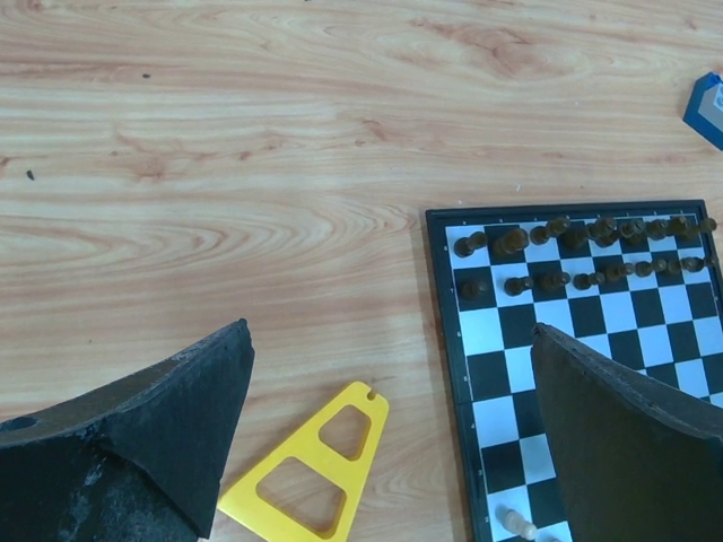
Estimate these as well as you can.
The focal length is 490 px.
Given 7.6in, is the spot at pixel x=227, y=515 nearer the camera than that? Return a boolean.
false
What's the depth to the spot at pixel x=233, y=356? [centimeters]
Roughly 13.4cm.
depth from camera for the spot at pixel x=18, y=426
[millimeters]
It's about 78mm away.
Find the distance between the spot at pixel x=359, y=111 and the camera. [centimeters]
Around 42.6cm.
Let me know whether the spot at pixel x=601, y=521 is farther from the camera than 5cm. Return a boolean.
true
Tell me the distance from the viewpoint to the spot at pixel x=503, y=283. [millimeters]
It's roughly 406mm from the lens.
